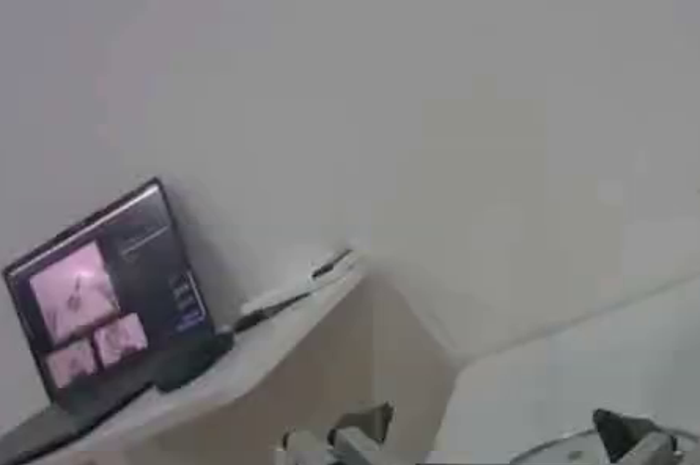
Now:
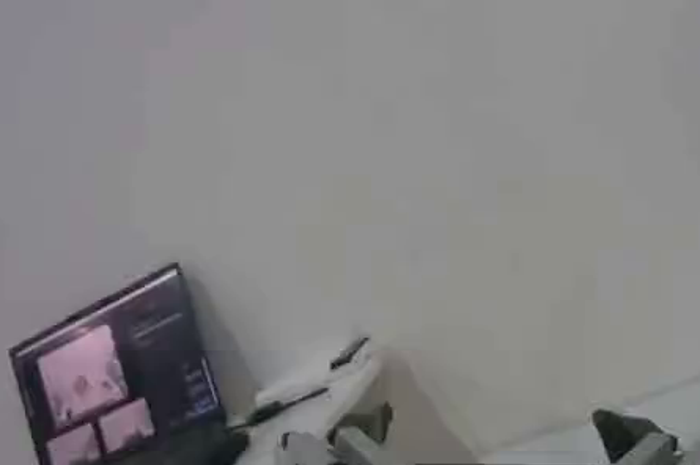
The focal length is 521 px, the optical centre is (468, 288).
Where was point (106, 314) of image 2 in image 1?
[93, 232]
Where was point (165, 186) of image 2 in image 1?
[141, 98]
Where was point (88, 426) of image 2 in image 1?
[84, 341]
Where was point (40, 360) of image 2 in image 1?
[32, 279]
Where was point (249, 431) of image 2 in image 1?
[233, 336]
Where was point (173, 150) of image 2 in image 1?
[146, 59]
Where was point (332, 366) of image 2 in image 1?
[314, 275]
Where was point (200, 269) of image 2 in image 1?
[181, 181]
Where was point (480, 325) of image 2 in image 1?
[460, 235]
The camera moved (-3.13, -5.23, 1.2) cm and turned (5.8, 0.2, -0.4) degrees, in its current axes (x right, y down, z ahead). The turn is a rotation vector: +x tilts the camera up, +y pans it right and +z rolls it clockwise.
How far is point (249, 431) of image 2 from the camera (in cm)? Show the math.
Match in image 1: (233, 336)
Lens distortion: small
Without the rotation = (233, 336) rotated by (-5.8, -0.2, 0.4) degrees = (227, 388)
Shift in y = 388 − 431 = -43 px
Pixels from centre = 388 − 288 = 100 px
Depth = (focal length × move down − pixels from centre × move ahead) / shift = (521 × (-5.23) − 100 × 1.2) / (-43) = (-2724.83 − 120) / (-43) = -2844.83 / (-43) = 66.2 cm
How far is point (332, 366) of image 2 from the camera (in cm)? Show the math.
Match in image 1: (314, 275)
Lens distortion: small
Without the rotation = (314, 275) rotated by (-5.8, -0.2, 0.4) degrees = (312, 327)
Shift in y = 327 − 366 = -39 px
Pixels from centre = 327 − 288 = 39 px
Depth = (focal length × move down − pixels from centre × move ahead) / shift = (521 × (-5.23) − 39 × 1.2) / (-39) = (-2724.83 − 46.8) / (-39) = -2771.63 / (-39) = 71.1 cm
